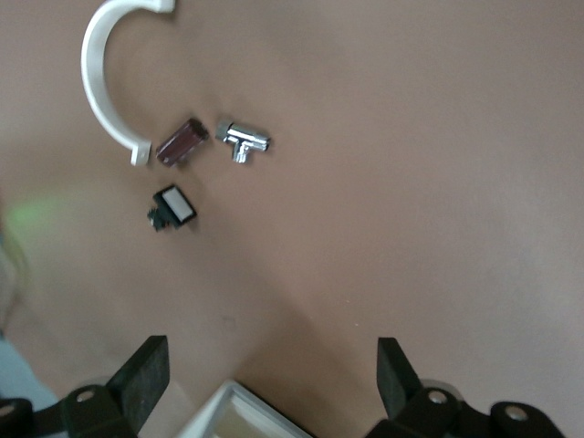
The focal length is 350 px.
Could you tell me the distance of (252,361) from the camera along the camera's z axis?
20.68 inches

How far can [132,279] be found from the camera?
1.741 feet

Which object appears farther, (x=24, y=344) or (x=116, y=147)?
(x=24, y=344)

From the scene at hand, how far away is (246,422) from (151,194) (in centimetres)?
37.2

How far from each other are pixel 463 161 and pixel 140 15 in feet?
1.235

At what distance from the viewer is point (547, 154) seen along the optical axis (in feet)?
1.070

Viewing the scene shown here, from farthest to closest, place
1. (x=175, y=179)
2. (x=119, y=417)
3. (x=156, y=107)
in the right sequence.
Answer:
(x=175, y=179) > (x=156, y=107) > (x=119, y=417)

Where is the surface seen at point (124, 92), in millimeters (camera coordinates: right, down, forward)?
(-206, -158, 424)

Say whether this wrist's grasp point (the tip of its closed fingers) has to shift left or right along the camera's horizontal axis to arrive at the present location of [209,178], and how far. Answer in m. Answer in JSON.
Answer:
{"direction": "left", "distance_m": 0.094}

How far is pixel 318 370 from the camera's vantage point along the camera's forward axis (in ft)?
1.625

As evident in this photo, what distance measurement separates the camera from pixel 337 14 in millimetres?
333

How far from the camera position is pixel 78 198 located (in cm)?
50.3

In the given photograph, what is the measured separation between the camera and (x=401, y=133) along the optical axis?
0.354 metres

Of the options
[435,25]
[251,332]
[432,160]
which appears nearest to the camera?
[435,25]

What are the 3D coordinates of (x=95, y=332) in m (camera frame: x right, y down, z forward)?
(-0.342, 0.188, 0.601)

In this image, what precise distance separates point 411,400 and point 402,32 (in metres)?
0.322

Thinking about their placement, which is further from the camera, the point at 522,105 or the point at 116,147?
the point at 116,147

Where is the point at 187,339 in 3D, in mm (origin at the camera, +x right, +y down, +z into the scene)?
(-166, 181, 546)

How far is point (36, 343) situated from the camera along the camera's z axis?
2.160 ft

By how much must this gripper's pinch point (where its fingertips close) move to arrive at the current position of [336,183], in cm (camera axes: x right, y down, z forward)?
(5.6, -10.5, 22.8)

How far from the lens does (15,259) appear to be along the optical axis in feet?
1.929

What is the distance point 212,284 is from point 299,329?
5.35 inches

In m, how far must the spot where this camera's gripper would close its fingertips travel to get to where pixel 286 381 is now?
0.396

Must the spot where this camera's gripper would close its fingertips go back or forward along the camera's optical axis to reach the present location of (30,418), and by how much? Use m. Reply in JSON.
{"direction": "back", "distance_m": 0.066}

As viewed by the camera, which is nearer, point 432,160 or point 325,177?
point 432,160

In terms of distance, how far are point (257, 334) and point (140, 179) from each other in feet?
0.870

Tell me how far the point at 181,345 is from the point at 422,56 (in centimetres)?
51.1
